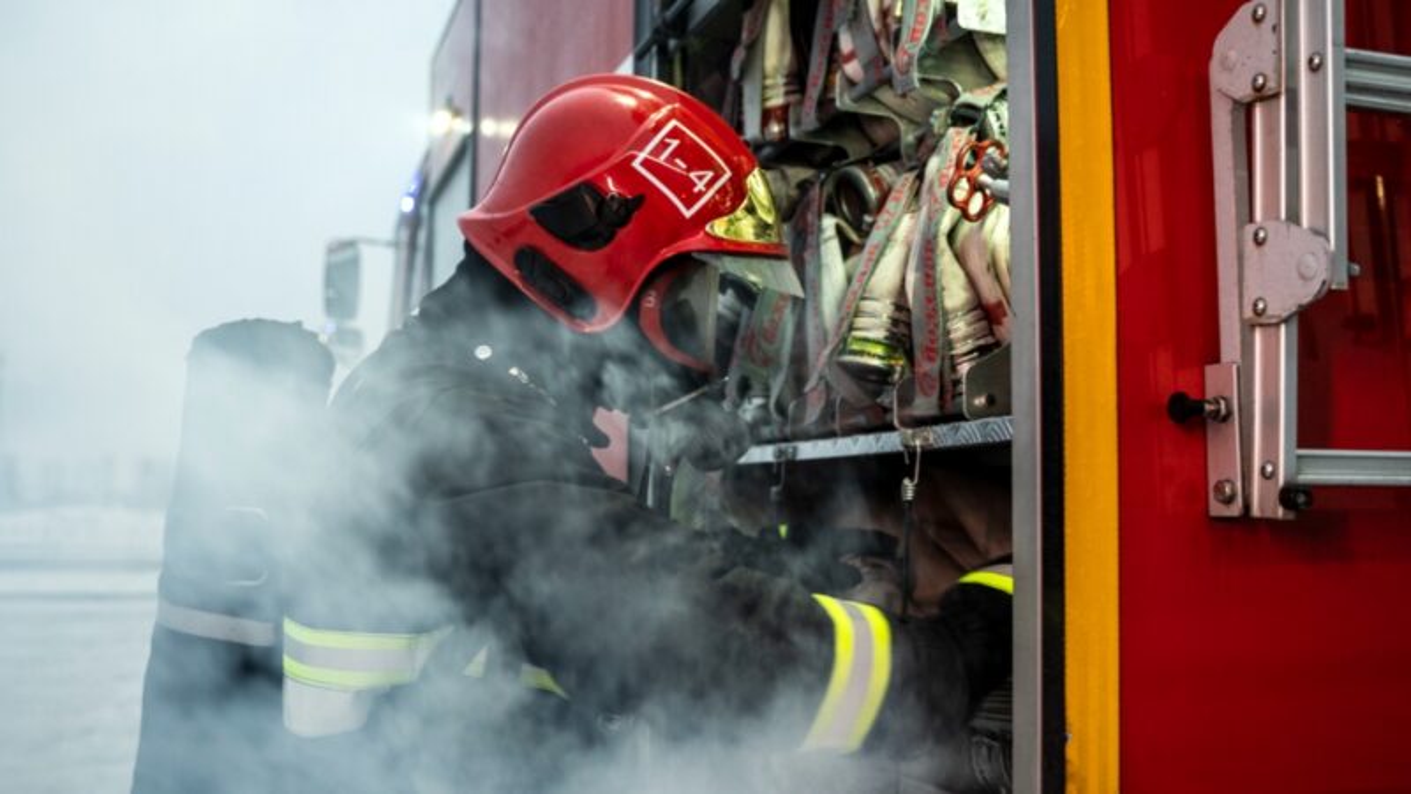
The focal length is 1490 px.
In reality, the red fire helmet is 0.24 m wide.
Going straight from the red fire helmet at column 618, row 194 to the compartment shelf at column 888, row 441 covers 0.41 m.
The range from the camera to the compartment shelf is 1.66 m.
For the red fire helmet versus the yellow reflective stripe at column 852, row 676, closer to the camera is the yellow reflective stripe.
